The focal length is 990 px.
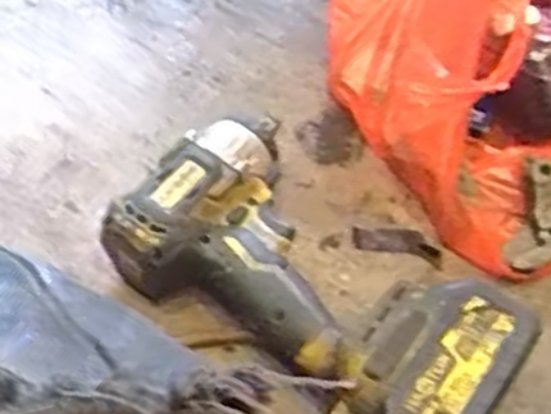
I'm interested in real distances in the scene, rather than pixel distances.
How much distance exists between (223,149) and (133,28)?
0.628ft

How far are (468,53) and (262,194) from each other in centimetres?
21.9

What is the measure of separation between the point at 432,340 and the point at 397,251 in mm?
128

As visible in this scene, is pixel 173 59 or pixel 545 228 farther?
pixel 173 59

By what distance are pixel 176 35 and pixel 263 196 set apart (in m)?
0.20

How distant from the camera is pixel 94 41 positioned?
2.530 ft

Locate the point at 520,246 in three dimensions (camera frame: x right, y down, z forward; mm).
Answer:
(166, 27, 676)

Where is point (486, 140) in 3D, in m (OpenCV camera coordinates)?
(0.156, -0.049, 0.736)

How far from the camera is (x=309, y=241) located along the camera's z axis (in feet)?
2.27

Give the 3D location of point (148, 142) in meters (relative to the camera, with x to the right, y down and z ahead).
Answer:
(-0.093, -0.047, 0.720)

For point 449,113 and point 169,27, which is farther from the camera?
point 169,27

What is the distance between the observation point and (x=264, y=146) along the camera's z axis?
665 mm

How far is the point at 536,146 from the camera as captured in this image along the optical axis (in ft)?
2.38

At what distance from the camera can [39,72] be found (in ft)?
2.45

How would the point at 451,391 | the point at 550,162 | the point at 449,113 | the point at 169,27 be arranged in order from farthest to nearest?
the point at 169,27, the point at 550,162, the point at 449,113, the point at 451,391

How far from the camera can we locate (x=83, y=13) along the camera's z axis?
790mm

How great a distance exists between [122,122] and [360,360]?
0.28 meters

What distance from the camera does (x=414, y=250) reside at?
686 mm

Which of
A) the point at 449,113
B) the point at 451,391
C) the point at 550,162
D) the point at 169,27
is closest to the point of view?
the point at 451,391

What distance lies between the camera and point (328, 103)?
2.458ft

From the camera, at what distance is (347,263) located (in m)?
0.69

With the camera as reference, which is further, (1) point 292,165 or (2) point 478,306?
(1) point 292,165

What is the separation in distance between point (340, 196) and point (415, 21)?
149 mm
